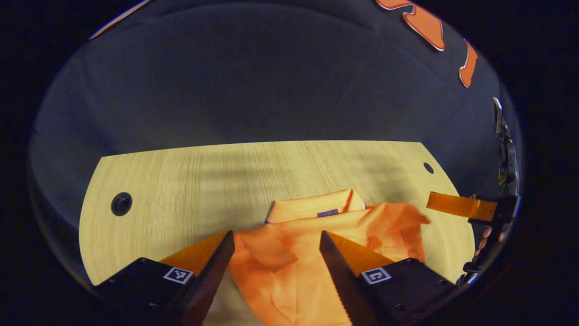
**Question:** Where along the depth axis is the orange shirt at pixel <286, 283>, counting from the camera? Tell me briefly.
**Answer:** 15.6 cm, roughly.

**Question:** In three-dimensional space, how far apart are the spot at pixel <400, 107> and the orange shirt at pixel <286, 283>? Tell me briefly.
**Answer:** roughly 50.3 cm

**Question:** Depth of the spot at pixel <235, 280> from the viewer? Answer in a sentence.
**Answer:** It's 14.7 cm away.

